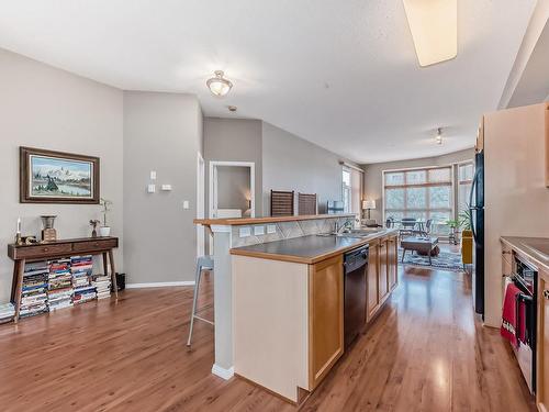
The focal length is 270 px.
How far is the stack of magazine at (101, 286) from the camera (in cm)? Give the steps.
Endpoints: (101, 274), (101, 299)
Physical size ≈ 31.4 cm
Size in pixels = 299 − 274 = 25 px
Depth = focal length × physical size ÷ size in pixels = 270 × 31.4 ÷ 25 = 339.1 cm
